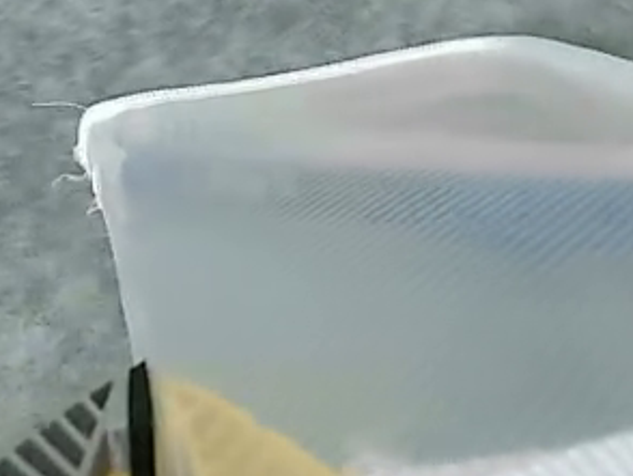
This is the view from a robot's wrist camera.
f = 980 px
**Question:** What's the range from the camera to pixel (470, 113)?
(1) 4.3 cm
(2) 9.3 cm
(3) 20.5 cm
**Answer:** 3

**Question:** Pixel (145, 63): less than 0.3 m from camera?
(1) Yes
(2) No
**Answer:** 1

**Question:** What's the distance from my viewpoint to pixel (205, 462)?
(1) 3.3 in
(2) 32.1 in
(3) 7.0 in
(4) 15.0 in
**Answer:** 1

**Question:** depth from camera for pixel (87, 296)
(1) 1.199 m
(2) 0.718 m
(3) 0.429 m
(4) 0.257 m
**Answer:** 4

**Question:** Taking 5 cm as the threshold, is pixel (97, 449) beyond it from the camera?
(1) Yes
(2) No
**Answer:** 1

